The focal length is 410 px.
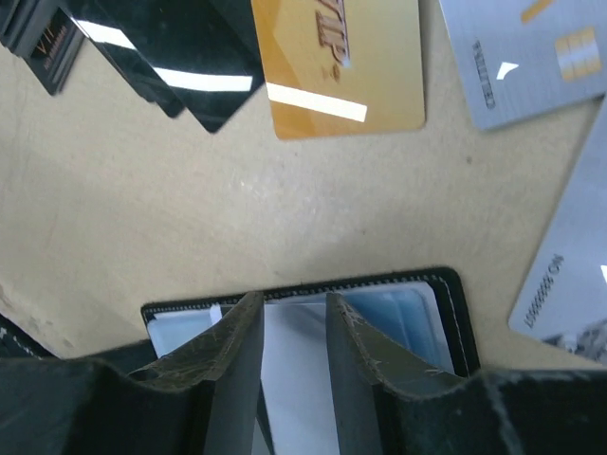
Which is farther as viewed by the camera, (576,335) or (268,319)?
(268,319)

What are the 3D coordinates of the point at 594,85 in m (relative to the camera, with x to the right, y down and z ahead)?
(0.073, -0.036, 0.104)

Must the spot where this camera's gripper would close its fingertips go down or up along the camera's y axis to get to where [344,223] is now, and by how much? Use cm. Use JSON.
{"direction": "up", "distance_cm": 3.0}

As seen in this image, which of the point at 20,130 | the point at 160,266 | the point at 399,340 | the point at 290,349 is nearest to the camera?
the point at 399,340

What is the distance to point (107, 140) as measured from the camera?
19.5 centimetres

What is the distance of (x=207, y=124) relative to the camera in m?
0.165

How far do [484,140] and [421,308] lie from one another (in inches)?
2.25

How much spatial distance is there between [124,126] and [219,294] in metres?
0.088

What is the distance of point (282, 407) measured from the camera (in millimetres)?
174

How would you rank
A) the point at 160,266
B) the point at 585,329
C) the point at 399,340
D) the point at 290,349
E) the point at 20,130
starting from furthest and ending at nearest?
the point at 20,130 > the point at 160,266 > the point at 290,349 > the point at 399,340 > the point at 585,329

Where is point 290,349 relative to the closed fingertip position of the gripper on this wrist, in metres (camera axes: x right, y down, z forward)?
(-0.002, 0.022, 0.020)

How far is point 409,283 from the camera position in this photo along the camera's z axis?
14.0 centimetres

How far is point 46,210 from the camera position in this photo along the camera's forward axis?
0.232 meters

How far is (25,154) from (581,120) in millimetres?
260

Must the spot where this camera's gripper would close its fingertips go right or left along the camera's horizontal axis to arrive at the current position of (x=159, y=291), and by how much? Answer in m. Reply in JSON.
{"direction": "left", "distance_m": 0.068}

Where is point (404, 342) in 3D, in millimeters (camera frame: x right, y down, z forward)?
(35, 40, 143)

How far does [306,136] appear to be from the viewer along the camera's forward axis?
0.482 ft

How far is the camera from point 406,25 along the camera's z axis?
0.393 ft

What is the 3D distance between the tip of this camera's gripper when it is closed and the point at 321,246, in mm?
25

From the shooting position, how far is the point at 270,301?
17.1cm

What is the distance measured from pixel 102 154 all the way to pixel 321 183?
0.384 ft

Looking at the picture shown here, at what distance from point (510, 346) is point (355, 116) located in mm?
90

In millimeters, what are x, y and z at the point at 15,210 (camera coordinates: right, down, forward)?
(-176, -10, 248)

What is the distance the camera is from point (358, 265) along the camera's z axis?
0.495 feet

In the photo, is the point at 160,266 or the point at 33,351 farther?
the point at 33,351

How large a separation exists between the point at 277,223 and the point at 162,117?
69mm

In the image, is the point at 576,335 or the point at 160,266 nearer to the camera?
the point at 576,335
